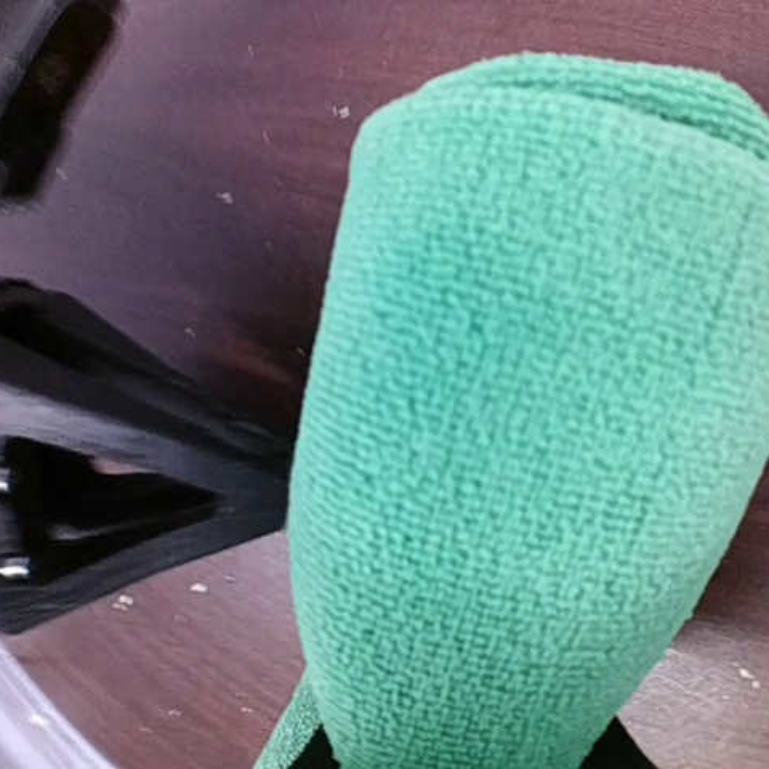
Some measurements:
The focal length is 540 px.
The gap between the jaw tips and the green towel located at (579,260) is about 0.08 meters.
